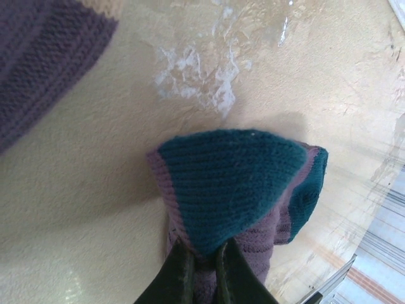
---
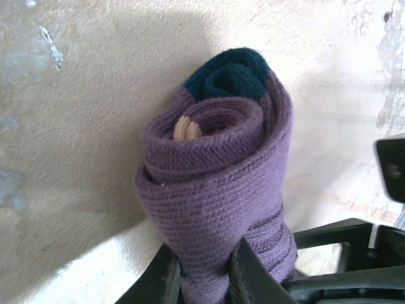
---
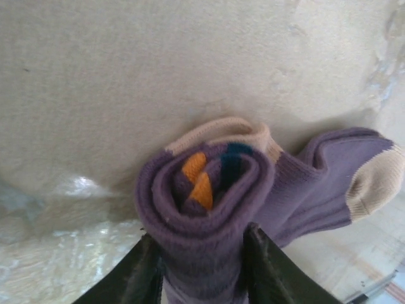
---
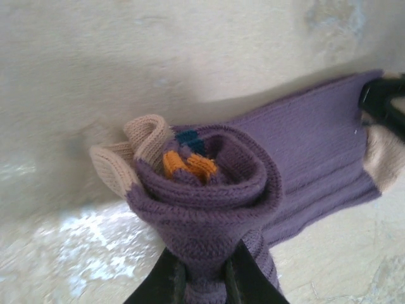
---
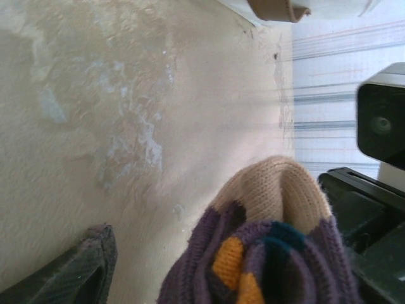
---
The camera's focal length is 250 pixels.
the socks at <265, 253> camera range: 2.8 inches
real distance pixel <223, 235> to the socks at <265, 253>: 0.5 inches
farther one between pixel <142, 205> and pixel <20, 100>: pixel <142, 205>
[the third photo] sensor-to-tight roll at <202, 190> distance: 3.3 inches
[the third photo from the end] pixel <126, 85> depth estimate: 3.0 inches
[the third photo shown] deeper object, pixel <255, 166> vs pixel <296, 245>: pixel <296, 245>
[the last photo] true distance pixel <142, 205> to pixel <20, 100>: 2.6 inches
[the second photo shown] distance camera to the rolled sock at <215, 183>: 2.5 inches
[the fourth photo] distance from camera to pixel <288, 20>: 4.7 inches
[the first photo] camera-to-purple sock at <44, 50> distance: 1.9 inches
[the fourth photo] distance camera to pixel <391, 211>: 7.8 inches
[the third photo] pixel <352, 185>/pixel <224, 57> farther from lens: pixel <352, 185>
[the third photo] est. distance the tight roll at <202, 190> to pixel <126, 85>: 1.7 inches
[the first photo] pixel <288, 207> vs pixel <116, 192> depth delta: 2.7 inches
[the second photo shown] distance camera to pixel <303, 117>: 7.0 inches
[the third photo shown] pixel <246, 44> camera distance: 3.7 inches
